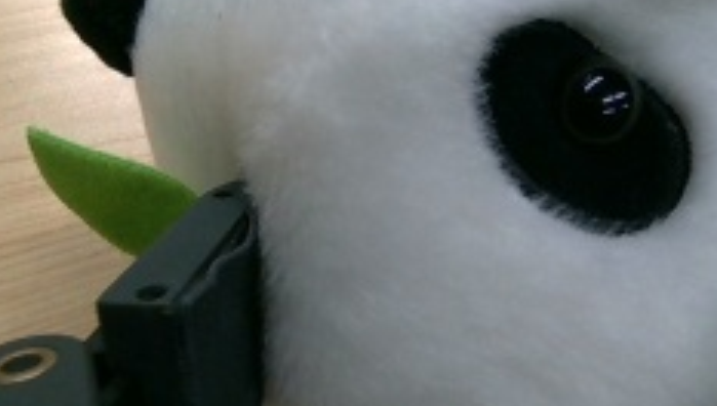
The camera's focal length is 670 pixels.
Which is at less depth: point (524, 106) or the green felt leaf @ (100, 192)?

Point (524, 106)

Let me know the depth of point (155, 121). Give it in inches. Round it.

4 inches

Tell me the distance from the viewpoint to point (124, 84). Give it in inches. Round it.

8 inches

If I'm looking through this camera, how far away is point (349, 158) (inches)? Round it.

3 inches

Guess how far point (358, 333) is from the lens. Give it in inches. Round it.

3 inches

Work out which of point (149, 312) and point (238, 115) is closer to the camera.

Point (149, 312)

